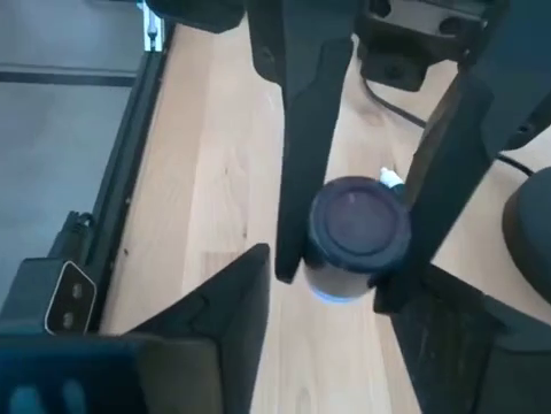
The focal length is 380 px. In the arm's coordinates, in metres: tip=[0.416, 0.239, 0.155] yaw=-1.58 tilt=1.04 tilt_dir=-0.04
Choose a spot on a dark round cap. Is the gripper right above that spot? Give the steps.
Dark round cap: at (356, 221)
Going straight down, the gripper lands at: (328, 269)
Error right in the image ≈ 0.002 m
Error up in the image ≈ -0.007 m, after correcting for the viewing angle (in raw pixels, the point is above the landing spot)
Image right, in the arm's axes = (cos(yaw), sin(yaw)) = (cos(-1.58), sin(-1.58)) = (-0.009, -1.000)
Image up, in the arm's axes = (-sin(yaw), cos(yaw)) = (1.000, -0.009)
Move = error right × image right + error up × image up = 0.002 × (-0.009, -1.000) + (-0.007) × (1.000, -0.009) = (-0.007, -0.002) m
New position = tip + move = (0.416, 0.239) + (-0.007, -0.002) = (0.409, 0.237) m
Length of the move = √((-0.007)² + (-0.002)²) = 0.007 m
Lined up (within 0.02 m)? 0.007 < 0.02, so yes
